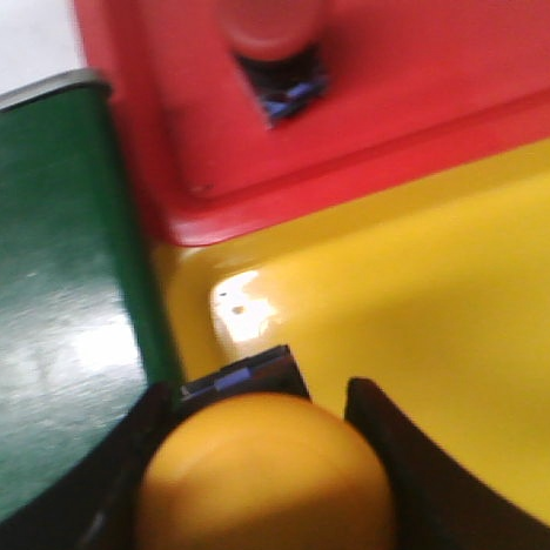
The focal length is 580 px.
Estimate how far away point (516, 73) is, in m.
0.25
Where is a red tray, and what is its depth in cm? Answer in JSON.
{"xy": [443, 85], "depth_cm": 25.6}
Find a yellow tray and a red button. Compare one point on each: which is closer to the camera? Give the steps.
Yellow tray: at (471, 287), depth: about 25.2 cm
Red button: at (266, 29), depth: about 18.8 cm
Comparison: 18.8 < 25.2
Answer: red button
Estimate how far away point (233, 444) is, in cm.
8.4
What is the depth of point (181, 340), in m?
0.21
